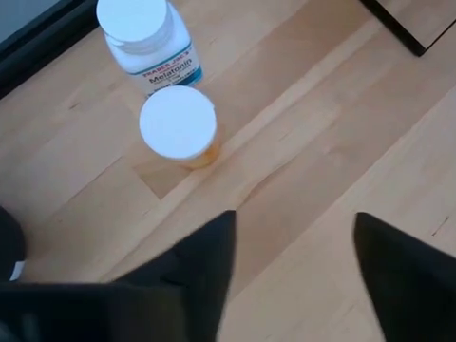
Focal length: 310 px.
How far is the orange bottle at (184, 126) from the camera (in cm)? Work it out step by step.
True span ~ 4.5 cm
Endpoints: (140, 130), (217, 124)
Span in the image = sqrt((217 - 140)**2 + (130 - 124)**2) = 77 px
Depth = focal length * true span / span in the image = 310 * 4.5 / 77 = 18.1 cm
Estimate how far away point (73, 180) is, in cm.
23.8
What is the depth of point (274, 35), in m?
0.261
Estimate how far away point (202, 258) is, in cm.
7.0
